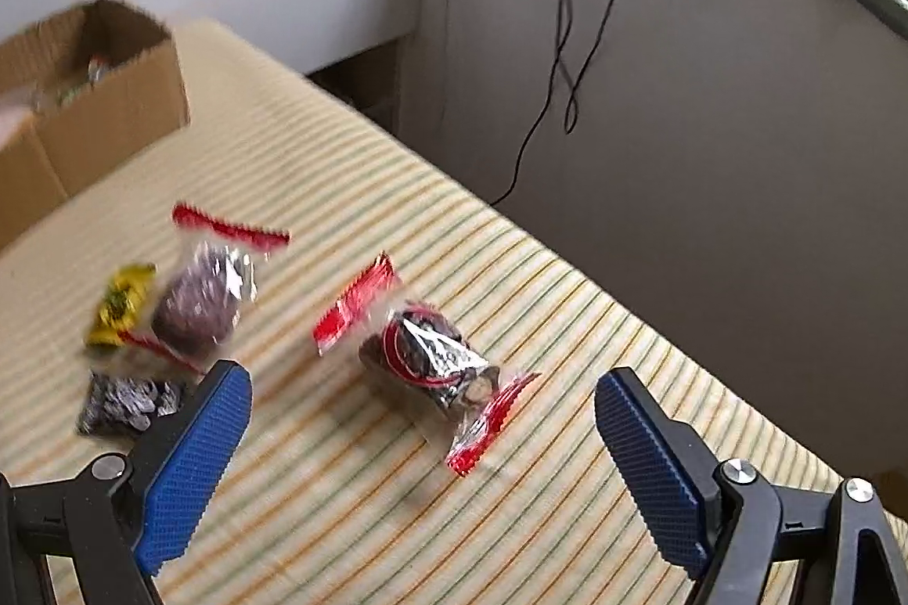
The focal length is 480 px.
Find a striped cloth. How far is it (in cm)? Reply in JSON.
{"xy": [362, 601], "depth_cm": 13.4}
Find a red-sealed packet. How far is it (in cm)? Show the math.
Position in the image: (409, 343)
Opposite edges: (338, 298), (503, 428)
Size in the image = √((503 - 338)² + (428 - 298)²) = 210 px
True size ≈ 8.0 cm
Depth = focal length × true size / size in the image = 480 × 8.0 / 210 = 18.3 cm
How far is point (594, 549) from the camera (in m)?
0.149
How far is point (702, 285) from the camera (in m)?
0.502
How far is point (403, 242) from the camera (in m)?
0.238
